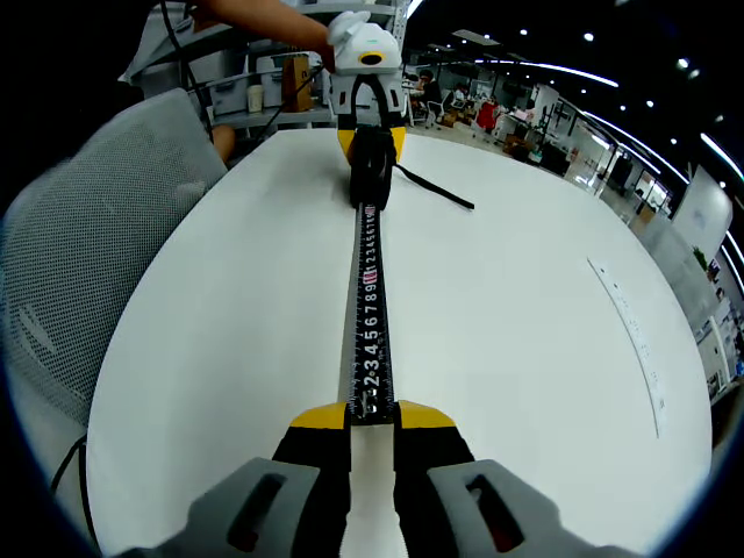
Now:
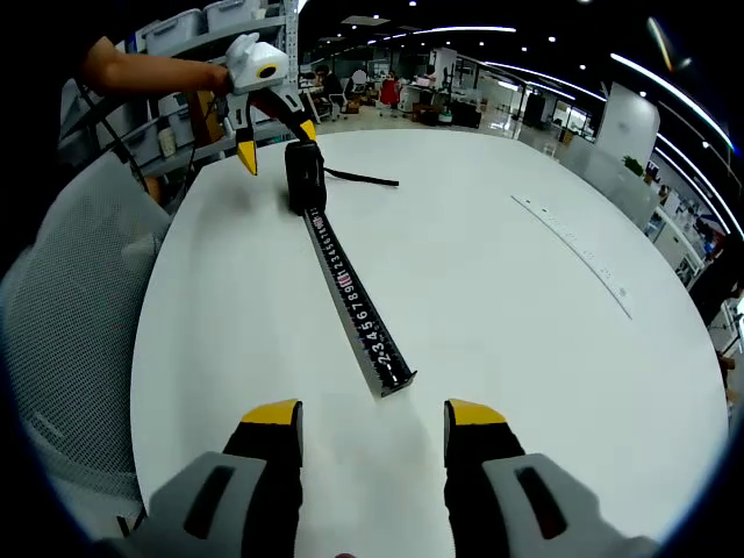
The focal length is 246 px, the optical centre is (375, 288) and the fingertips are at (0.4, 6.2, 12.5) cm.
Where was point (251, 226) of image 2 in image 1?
[304, 201]
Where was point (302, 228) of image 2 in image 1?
[353, 216]
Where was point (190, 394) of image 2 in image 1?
[172, 352]
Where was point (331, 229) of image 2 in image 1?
[380, 224]
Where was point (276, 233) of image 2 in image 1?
[325, 216]
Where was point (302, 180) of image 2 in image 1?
[365, 168]
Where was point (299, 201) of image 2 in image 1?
[359, 191]
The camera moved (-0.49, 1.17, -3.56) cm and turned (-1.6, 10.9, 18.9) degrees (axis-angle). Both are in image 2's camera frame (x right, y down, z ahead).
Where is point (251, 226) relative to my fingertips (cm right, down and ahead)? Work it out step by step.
In image 1: (304, 201)
Lens distortion: too large to triangulate
Estimated depth ≈ 28.3 cm
Right of the camera ≈ -16.0 cm
Down from the camera ≈ -8.1 cm
From the fingertips = (right, down, depth) - fingertips = (-16.0, -8.1, 28.3) - (0.4, 6.2, 12.5) = (-16.4, -14.3, 15.8) cm
If I closed now, would that point be between the fingertips? no
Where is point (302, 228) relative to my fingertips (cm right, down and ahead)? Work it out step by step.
In image 1: (353, 216)
Lens distortion: too large to triangulate
Estimated depth ≈ 27.9 cm
Right of the camera ≈ -8.6 cm
Down from the camera ≈ -7.2 cm
From the fingertips = (right, down, depth) - fingertips = (-8.6, -7.2, 27.9) - (0.4, 6.2, 12.5) = (-9.0, -13.4, 15.4) cm
If I closed now, would that point be between the fingertips? no
